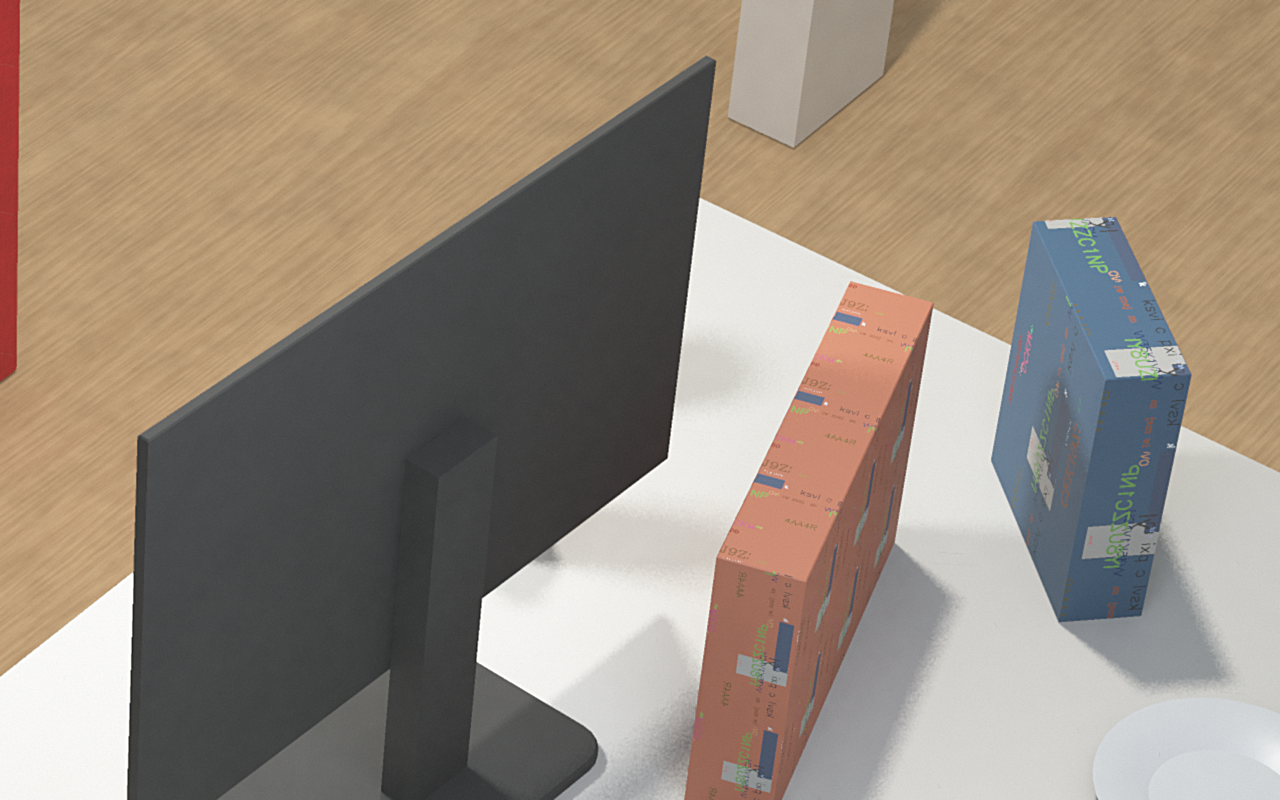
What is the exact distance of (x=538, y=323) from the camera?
2824mm

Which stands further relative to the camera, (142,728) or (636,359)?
(636,359)

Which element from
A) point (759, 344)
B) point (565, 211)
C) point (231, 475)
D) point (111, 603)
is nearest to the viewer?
point (231, 475)

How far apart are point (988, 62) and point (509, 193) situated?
7.476 feet

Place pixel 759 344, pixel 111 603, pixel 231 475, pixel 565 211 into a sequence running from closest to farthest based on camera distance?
1. pixel 231 475
2. pixel 565 211
3. pixel 111 603
4. pixel 759 344

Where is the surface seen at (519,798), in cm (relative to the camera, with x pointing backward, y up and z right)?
(-293.7, -25.0, -7.6)

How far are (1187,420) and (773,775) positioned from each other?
1654mm

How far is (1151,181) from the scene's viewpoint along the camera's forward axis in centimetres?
480.8

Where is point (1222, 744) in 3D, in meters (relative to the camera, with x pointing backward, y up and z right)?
(-3.042, -0.224, 0.379)

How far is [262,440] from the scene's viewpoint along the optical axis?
8.599 ft

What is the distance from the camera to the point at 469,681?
9.529 ft

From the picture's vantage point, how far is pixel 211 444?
101.50 inches

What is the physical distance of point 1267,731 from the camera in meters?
3.05

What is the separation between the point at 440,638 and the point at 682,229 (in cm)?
30.1

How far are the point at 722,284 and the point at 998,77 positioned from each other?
62.73 inches

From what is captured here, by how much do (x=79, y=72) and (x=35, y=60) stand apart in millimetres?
49

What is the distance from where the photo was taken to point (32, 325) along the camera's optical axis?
445.5 cm

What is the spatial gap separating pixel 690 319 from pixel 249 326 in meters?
1.20

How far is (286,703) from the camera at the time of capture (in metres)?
2.78

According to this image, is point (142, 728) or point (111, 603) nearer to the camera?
point (142, 728)

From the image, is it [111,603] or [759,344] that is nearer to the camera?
[111,603]

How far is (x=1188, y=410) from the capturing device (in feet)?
14.81

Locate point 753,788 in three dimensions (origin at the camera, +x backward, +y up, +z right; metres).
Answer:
(-2.935, -0.244, 0.071)
